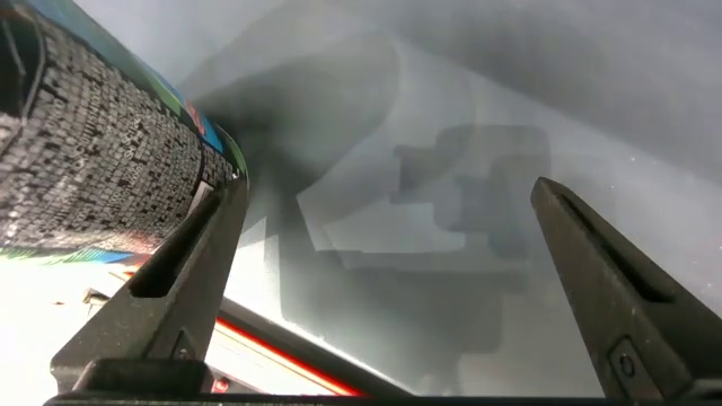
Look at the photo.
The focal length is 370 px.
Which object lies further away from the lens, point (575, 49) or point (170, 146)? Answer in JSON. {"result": "point (575, 49)"}
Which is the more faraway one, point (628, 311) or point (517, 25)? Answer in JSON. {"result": "point (517, 25)"}
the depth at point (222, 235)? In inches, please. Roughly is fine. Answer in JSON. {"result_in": 4}
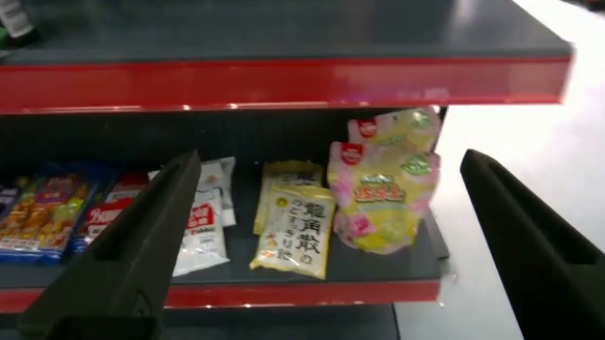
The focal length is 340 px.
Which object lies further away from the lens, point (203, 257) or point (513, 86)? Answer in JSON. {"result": "point (203, 257)"}
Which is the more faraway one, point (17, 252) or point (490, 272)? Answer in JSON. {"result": "point (490, 272)"}
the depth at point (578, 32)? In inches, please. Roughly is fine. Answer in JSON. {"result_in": 82}
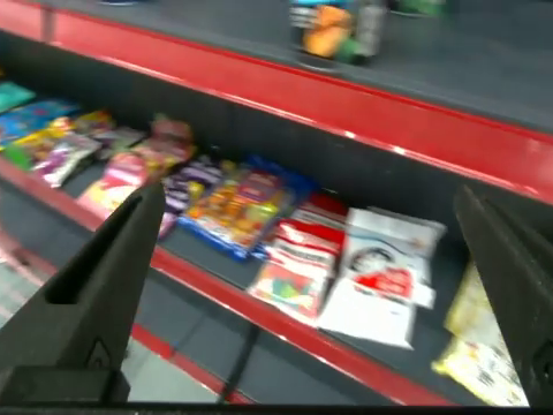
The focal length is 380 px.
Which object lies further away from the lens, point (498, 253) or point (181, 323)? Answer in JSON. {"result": "point (181, 323)"}
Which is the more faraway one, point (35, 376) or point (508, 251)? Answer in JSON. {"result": "point (508, 251)"}
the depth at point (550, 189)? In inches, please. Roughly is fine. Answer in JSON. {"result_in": 10}
